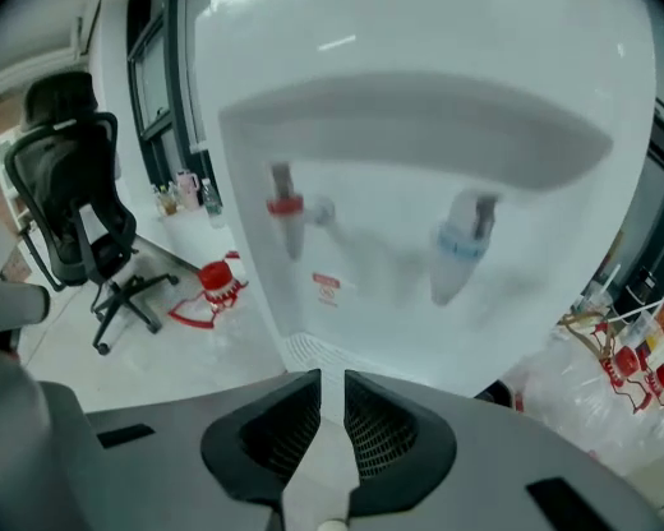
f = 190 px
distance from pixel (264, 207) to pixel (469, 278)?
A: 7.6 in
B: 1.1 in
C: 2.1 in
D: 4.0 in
A: 7.6 in

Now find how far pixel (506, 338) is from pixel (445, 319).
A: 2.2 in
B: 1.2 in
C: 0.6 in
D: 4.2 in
A: 2.2 in

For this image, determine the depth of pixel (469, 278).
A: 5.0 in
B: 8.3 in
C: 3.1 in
A: 5.0 in

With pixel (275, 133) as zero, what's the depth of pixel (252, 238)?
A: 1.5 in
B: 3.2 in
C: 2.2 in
C: 2.2 in

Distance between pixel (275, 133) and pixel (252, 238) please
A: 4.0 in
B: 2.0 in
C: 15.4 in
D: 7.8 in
A: 4.0 in

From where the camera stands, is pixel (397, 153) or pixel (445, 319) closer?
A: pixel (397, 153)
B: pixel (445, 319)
A: pixel (397, 153)

